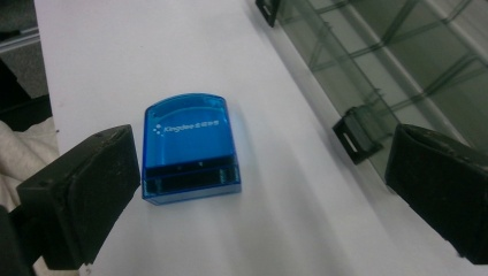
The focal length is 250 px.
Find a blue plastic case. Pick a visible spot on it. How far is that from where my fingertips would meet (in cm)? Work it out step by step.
Where the fingertips would meet: at (263, 152), depth ≈ 11.2 cm
Blue plastic case: at (190, 150), depth ≈ 13.4 cm
Ahead = object depth - fingertip depth = 13.4 - 11.2 = 2.2 cm
Right of the fingertips ≈ -3.7 cm
Down from the fingertips ≈ 0.0 cm
Total distance = √(ahead² + right² + down²) = √(2.2² + (-3.7)² + 0.0²) = 4.3 cm
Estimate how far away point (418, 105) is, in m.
0.164
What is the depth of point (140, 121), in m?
0.161
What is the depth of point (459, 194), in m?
0.065
